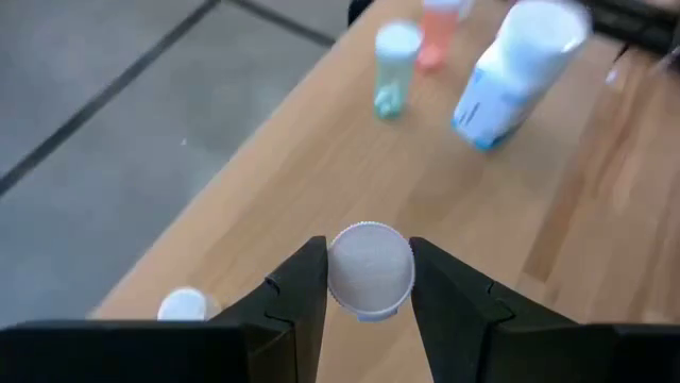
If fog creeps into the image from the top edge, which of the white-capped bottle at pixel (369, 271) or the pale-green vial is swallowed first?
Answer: the pale-green vial
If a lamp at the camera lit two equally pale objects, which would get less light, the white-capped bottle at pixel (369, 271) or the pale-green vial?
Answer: the pale-green vial
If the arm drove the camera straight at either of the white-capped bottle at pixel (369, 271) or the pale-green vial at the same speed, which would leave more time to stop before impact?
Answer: the pale-green vial
